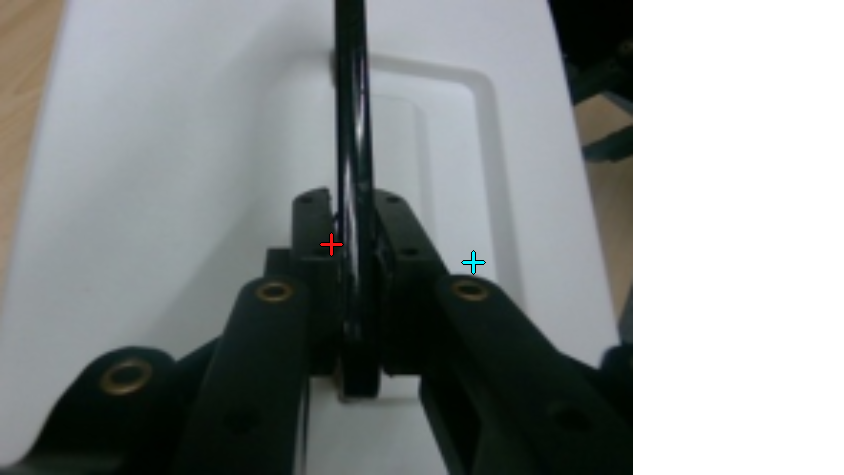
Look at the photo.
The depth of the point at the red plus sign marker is 89 millimetres.
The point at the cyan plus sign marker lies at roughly 160 millimetres from the camera.
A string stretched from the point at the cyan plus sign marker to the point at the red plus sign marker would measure 90 millimetres.
